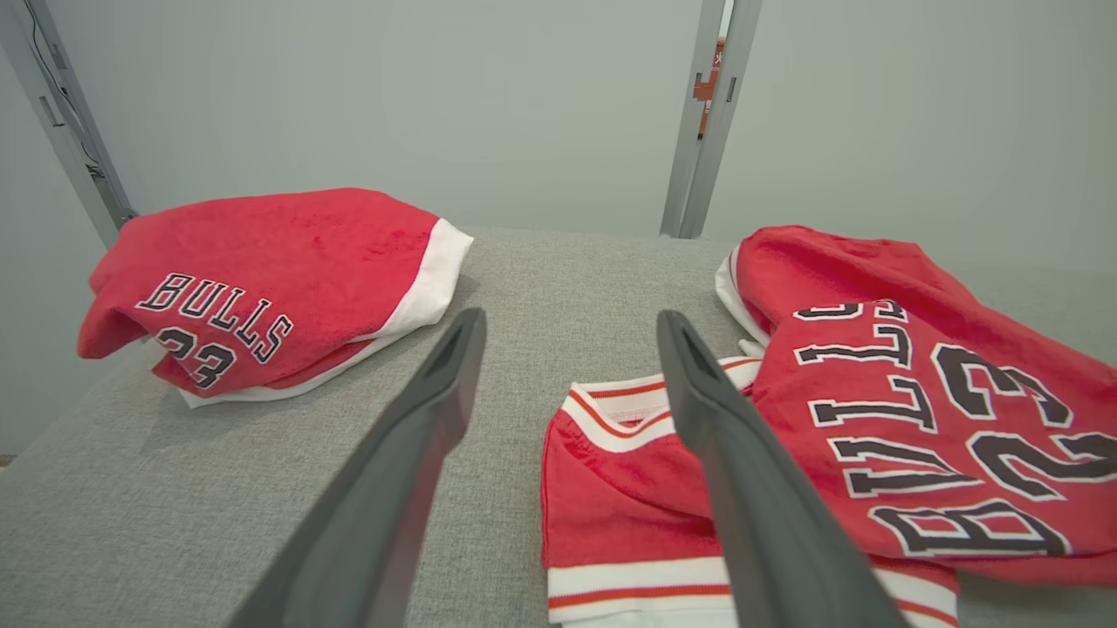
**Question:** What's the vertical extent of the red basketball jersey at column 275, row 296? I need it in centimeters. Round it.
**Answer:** 8 cm.

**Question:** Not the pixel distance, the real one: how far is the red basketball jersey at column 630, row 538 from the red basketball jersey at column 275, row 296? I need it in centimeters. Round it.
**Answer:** 21 cm.

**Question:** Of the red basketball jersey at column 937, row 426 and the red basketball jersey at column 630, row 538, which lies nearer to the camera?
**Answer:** The red basketball jersey at column 630, row 538.

